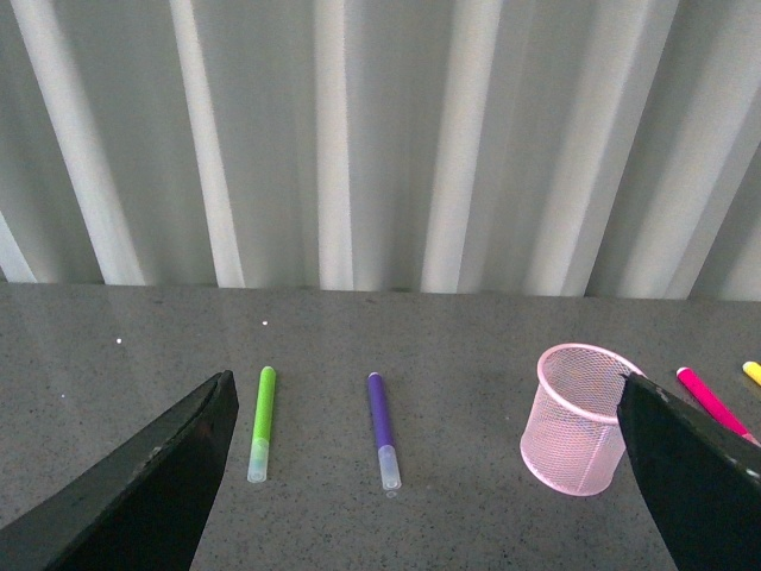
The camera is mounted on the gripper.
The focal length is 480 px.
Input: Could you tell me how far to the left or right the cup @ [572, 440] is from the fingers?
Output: 14.1 centimeters right
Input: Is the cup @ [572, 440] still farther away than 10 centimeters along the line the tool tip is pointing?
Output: yes
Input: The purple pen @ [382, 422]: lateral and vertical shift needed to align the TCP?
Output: 0.7 centimeters left / 26.0 centimeters down
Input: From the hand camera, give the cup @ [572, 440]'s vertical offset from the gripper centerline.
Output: 21.4 centimeters down
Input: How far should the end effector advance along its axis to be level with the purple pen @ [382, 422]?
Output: 24.8 centimeters
